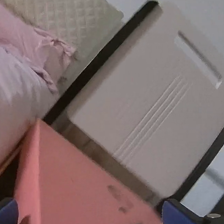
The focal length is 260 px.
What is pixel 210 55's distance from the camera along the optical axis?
54.2 centimetres

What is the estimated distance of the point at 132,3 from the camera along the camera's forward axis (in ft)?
4.37

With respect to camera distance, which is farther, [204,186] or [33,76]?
[204,186]

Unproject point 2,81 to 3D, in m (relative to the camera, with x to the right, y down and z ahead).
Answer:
(-0.152, -0.046, 0.338)

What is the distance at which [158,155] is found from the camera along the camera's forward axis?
51.7 cm

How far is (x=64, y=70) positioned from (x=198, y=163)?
67.9 cm

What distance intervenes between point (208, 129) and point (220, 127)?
3.6 centimetres

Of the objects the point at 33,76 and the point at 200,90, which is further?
the point at 33,76

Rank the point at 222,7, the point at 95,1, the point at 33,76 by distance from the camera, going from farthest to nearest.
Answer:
the point at 222,7 > the point at 95,1 > the point at 33,76

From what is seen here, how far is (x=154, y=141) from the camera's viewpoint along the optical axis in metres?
0.52

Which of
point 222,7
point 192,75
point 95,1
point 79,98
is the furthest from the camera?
point 222,7

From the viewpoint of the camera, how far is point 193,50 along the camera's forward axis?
1.779 feet

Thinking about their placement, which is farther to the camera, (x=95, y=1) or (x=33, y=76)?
(x=95, y=1)

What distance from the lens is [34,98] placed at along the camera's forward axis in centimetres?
48.4

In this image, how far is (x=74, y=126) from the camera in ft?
1.63

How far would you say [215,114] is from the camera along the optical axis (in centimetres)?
54.3

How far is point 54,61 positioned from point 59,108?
520 mm

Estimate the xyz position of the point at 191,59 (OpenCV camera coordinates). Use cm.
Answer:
(17.1, -11.4, 52.9)

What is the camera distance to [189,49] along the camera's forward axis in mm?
543

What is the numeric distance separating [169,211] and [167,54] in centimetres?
43.0

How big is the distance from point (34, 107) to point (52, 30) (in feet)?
2.61

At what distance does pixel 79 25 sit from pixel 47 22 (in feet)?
0.50

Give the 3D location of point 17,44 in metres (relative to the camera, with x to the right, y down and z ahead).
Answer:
(-0.318, -0.238, 0.827)
